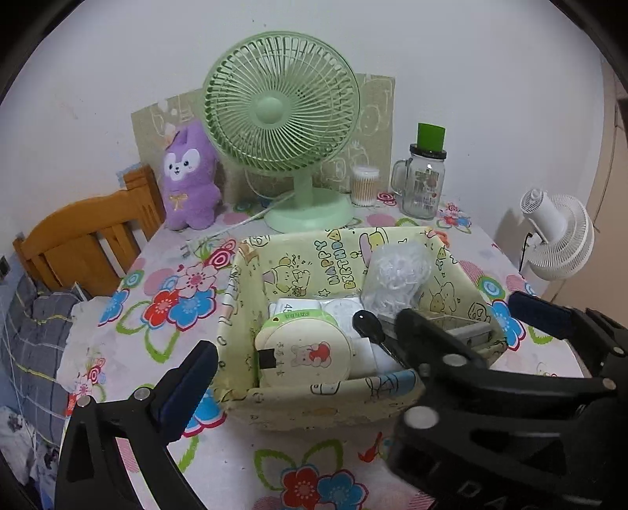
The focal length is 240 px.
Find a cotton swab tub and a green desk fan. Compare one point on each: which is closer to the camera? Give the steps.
Cotton swab tub: at (365, 186), depth ≈ 45.6 cm
Green desk fan: at (283, 130), depth ≈ 25.7 cm
Compare the depths: 25.7 < 45.6
Closer to the camera: green desk fan
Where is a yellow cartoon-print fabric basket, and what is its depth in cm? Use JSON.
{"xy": [314, 396], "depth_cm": 11.2}
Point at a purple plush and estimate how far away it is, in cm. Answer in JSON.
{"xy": [188, 181], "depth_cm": 39.0}
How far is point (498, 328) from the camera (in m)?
0.132
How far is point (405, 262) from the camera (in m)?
0.220
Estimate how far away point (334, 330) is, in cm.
19.5
